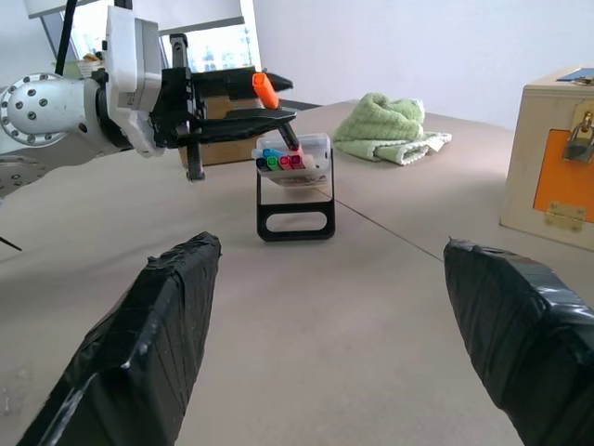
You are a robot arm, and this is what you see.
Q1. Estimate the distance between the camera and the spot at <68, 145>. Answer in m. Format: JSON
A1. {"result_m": 0.266}

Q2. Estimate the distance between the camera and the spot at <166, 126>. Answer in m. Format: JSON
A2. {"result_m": 0.261}

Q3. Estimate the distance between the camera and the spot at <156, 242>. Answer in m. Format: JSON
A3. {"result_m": 0.377}

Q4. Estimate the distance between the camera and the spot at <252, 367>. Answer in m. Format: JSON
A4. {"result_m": 0.227}

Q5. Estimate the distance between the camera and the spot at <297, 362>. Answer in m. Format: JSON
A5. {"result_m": 0.226}

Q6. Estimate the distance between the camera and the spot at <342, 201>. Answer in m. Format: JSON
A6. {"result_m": 0.415}

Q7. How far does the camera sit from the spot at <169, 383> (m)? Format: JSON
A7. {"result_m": 0.065}

